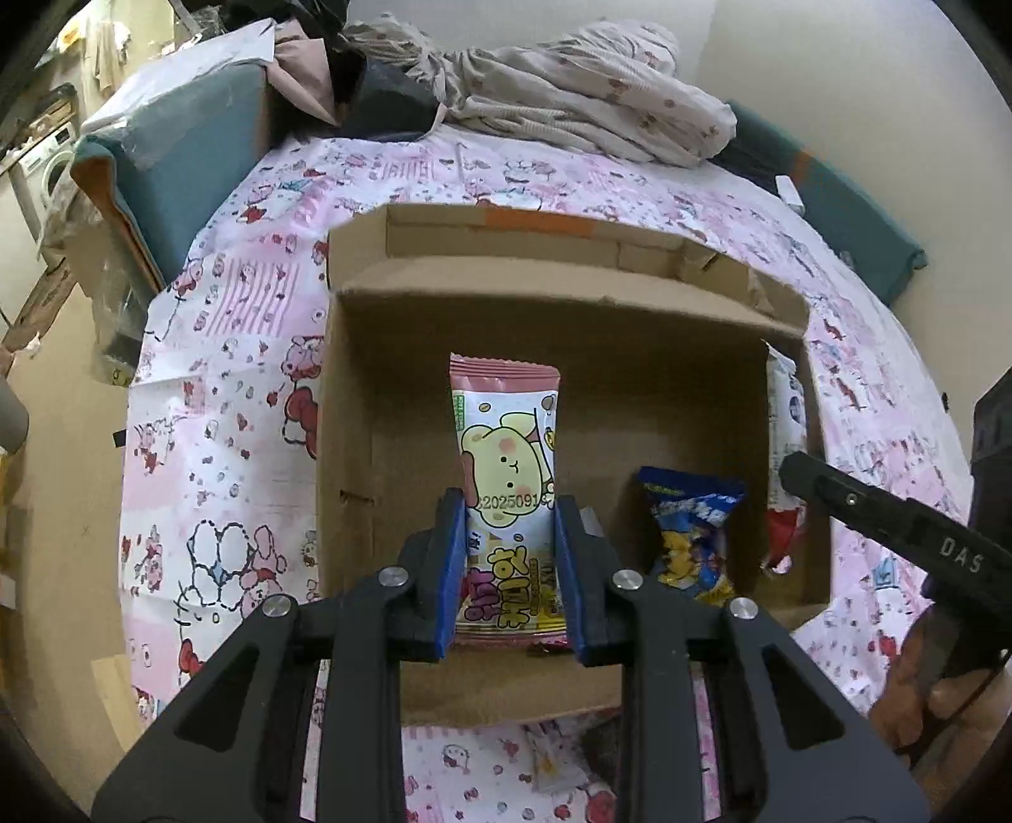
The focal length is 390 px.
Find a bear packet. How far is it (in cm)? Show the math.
Position in the image: (504, 401)
Opposite edges: (465, 499), (554, 497)
Span in pixels = √((554 - 465)² + (499 - 497)²) = 89 px
True span ≈ 2.7 cm
Distance = focal length × true span / span in pixels = 390 × 2.7 / 89 = 11.8 cm
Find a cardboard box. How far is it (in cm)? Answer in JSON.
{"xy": [651, 324], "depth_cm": 19.3}
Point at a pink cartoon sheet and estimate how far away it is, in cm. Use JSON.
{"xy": [219, 475], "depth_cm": 23.0}
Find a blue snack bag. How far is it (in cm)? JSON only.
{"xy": [690, 507], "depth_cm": 21.7}
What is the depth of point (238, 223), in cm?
37.1
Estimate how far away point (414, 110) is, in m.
0.619
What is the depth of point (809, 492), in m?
0.130
